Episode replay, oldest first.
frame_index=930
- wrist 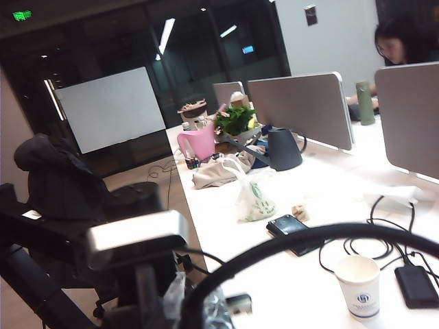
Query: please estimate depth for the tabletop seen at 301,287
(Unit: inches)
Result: 26.4 inches
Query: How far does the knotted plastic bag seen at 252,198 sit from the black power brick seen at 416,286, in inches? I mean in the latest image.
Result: 20.7 inches
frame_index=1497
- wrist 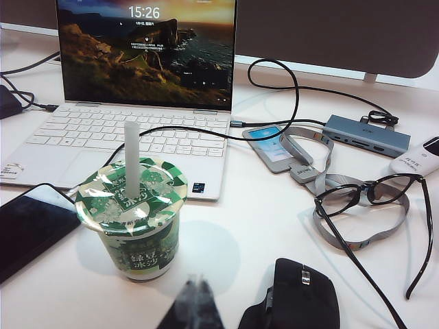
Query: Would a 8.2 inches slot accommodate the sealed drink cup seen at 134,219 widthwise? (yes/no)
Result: yes
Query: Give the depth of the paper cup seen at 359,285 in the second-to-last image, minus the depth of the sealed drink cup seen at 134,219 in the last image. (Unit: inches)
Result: 11.0 inches
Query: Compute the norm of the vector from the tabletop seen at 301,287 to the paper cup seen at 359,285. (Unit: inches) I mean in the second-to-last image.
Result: 7.0 inches
